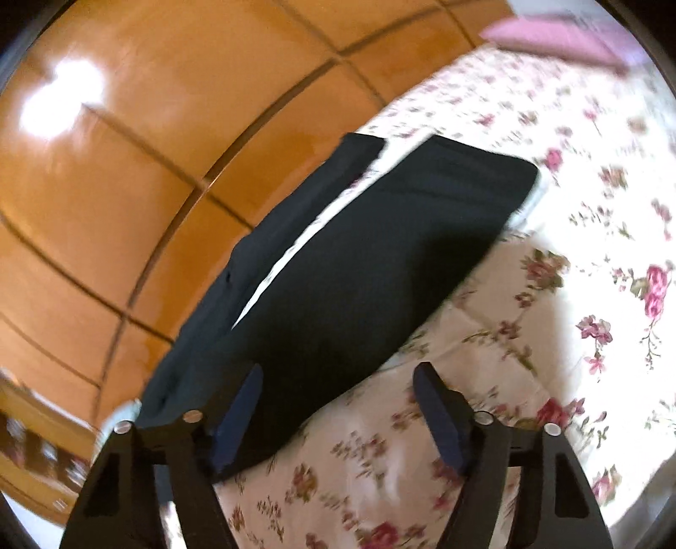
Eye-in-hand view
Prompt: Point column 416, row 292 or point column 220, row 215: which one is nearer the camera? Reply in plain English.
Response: Depth-wise, of point column 416, row 292 and point column 220, row 215, the nearer is point column 416, row 292.

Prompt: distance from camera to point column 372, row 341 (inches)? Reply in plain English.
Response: By my estimate, point column 372, row 341 is 6.2 in from the camera.

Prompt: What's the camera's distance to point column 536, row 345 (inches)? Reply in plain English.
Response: By my estimate, point column 536, row 345 is 3.8 in from the camera.

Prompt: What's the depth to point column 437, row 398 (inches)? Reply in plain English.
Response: The range from the camera to point column 437, row 398 is 3.5 in.

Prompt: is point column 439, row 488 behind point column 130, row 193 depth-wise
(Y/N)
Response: N.

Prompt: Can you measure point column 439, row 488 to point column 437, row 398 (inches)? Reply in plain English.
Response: distance from point column 439, row 488 to point column 437, row 398 is roughly 1.9 in

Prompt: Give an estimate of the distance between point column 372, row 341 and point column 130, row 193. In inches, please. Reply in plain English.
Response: The Euclidean distance from point column 372, row 341 to point column 130, row 193 measures 21.1 in.

